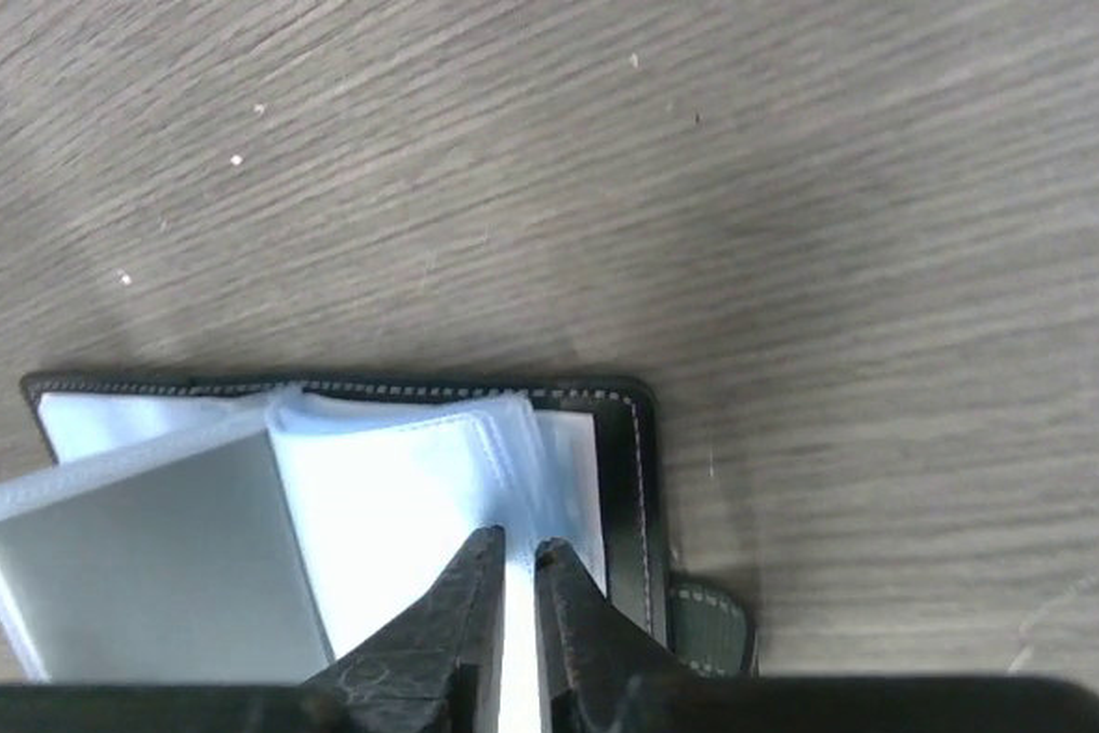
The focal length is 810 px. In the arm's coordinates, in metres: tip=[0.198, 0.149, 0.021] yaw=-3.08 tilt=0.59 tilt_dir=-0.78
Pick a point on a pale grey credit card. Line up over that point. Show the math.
Pale grey credit card: at (155, 559)
Going straight down, the gripper lands at: (529, 539)
Gap right in the picture ≈ -0.063 m
Gap up in the picture ≈ -0.002 m
Picture right, in the arm's axes = (cos(yaw), sin(yaw)) = (cos(-3.08), sin(-3.08)) = (-0.998, -0.062)
Picture up, in the arm's axes = (-sin(yaw), cos(yaw)) = (0.062, -0.998)
Move = gap right × picture right + gap up × picture up = -0.063 × (-0.998, -0.062) + (-0.002) × (0.062, -0.998) = (0.063, 0.006) m
Target = tip + move = (0.198, 0.149) + (0.063, 0.006) = (0.261, 0.155) m
Length of the move = √(0.063² + 0.006²) = 0.063 m
Lined up before the move (within 0.02 m)? 0.063 ≥ 0.02, so no
